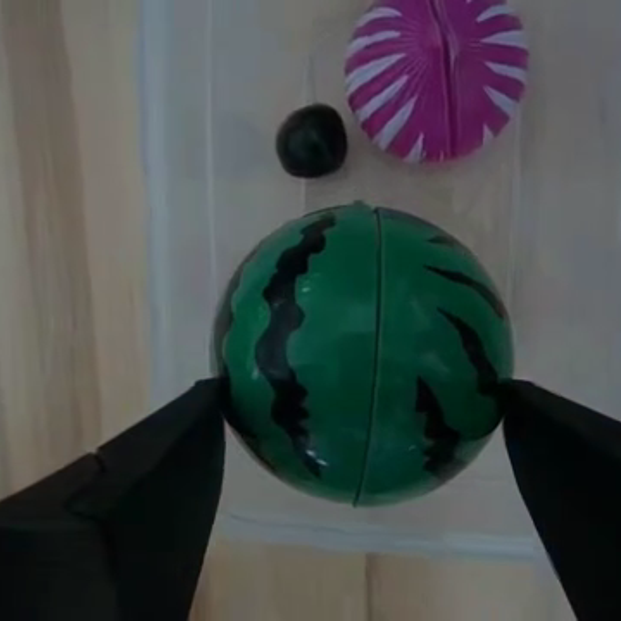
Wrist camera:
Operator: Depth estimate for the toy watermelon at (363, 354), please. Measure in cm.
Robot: 9.1cm
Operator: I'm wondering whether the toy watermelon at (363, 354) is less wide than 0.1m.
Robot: yes
